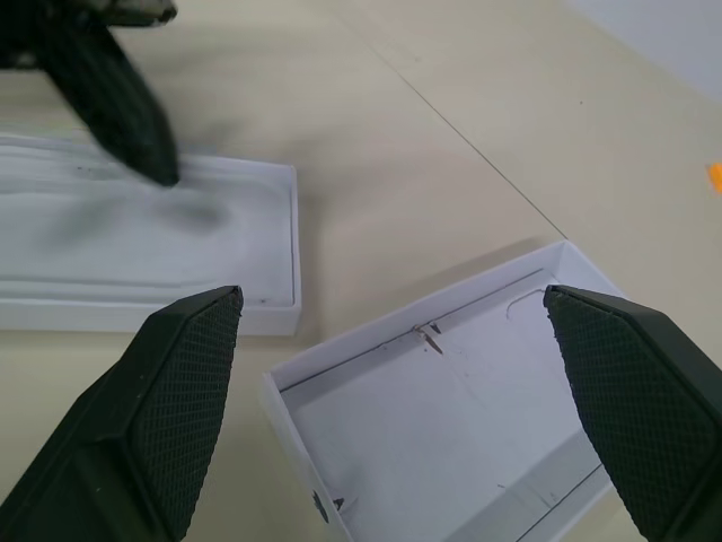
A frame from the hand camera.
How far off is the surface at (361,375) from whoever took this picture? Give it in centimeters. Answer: 18.5 cm
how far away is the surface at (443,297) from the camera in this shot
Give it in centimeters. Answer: 20.8 cm
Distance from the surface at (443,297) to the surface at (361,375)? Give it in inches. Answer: 2.1 in
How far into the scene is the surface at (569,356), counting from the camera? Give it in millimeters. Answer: 92 mm
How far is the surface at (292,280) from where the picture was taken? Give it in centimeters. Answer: 20.8 cm
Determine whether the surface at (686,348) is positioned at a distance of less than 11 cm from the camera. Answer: yes
